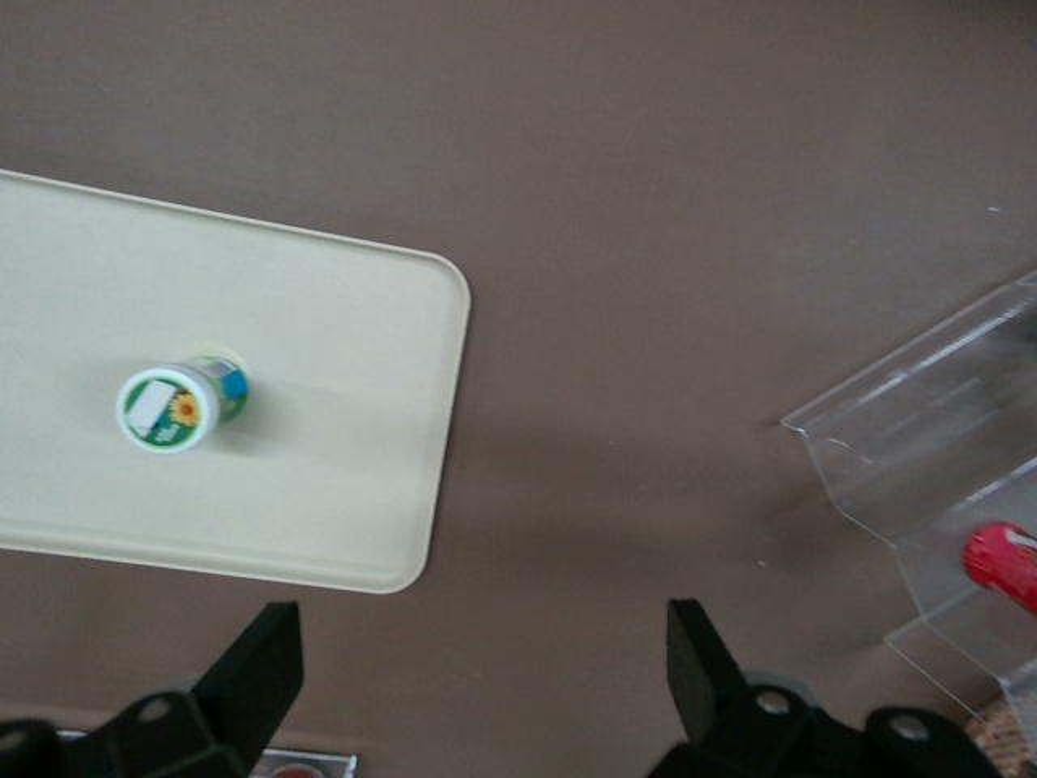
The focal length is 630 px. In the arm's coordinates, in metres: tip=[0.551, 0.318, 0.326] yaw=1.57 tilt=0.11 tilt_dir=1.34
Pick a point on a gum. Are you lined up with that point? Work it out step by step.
Gum: pixel (175, 406)
Going straight down, the gripper lands at: (470, 394)
Error right in the picture ≈ -0.181 m
Error up in the picture ≈ 0.012 m
Picture right, in the arm's axes = (cos(yaw), sin(yaw)) = (cos(1.57), sin(1.57)) = (0.001, 1.000)
Picture up, in the arm's axes = (-sin(yaw), cos(yaw)) = (-1.000, 0.001)
Move = error right × picture right + error up × picture up = -0.181 × (0.001, 1.000) + 0.012 × (-1.000, 0.001) = (-0.012, -0.181) m
New position = tip + move = (0.551, 0.318) + (-0.012, -0.181) = (0.539, 0.137) m
Distance to move = √((-0.012)² + (-0.181)²) = 0.181 m
Lined up (within 0.02 m)? 0.181 ≥ 0.02, so no
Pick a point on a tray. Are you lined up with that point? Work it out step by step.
Tray: pixel (324, 485)
Going straight down, the gripper lands at: (470, 394)
Error right in the picture ≈ -0.114 m
Error up in the picture ≈ -0.068 m
Picture right, in the arm's axes = (cos(yaw), sin(yaw)) = (cos(1.57), sin(1.57)) = (0.001, 1.000)
Picture up, in the arm's axes = (-sin(yaw), cos(yaw)) = (-1.000, 0.001)
Move = error right × picture right + error up × picture up = -0.114 × (0.001, 1.000) + (-0.068) × (-1.000, 0.001) = (0.068, -0.114) m
New position = tip + move = (0.551, 0.318) + (0.068, -0.114) = (0.619, 0.204) m
Distance to move = √(0.068² + (-0.114)²) = 0.133 m
Lined up (within 0.02 m)? 0.133 ≥ 0.02, so no
